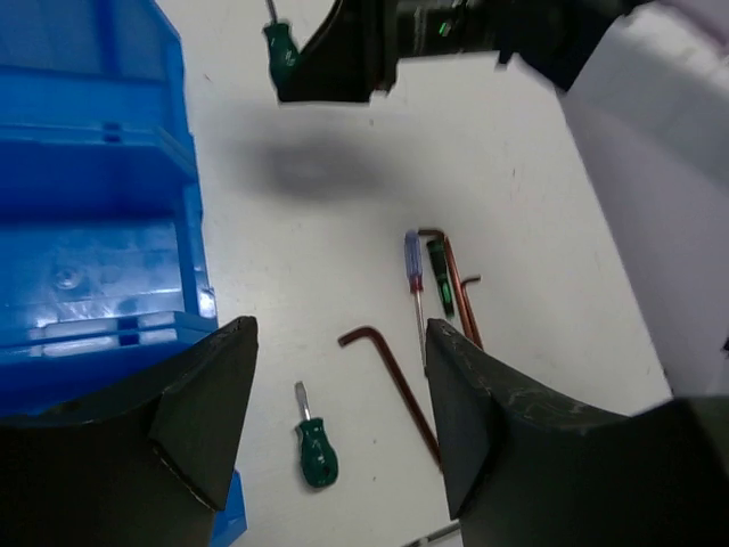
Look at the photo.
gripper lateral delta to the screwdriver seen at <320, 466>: Left by 26 mm.
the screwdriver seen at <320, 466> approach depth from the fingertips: 39 mm.
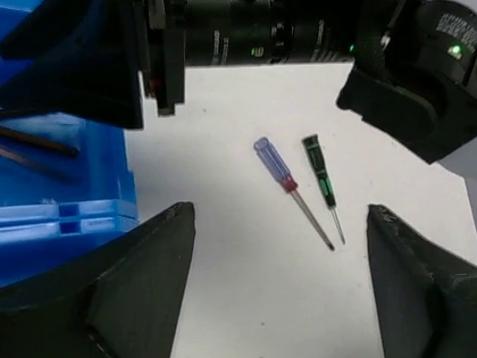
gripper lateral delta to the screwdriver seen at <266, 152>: Left by 30 mm.
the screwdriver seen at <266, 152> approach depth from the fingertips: 264 mm.
